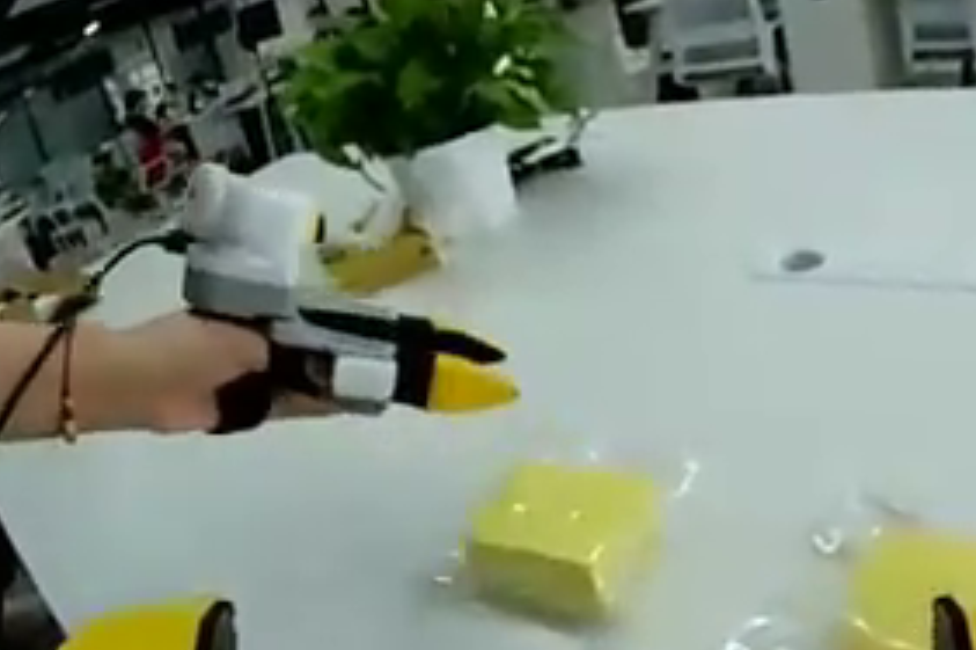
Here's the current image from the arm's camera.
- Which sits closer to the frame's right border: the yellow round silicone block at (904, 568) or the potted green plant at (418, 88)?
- the yellow round silicone block
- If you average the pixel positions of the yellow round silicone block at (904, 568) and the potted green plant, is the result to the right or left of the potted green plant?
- right
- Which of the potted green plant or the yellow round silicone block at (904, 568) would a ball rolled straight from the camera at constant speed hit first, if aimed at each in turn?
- the yellow round silicone block
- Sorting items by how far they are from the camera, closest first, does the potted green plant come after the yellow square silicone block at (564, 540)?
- yes
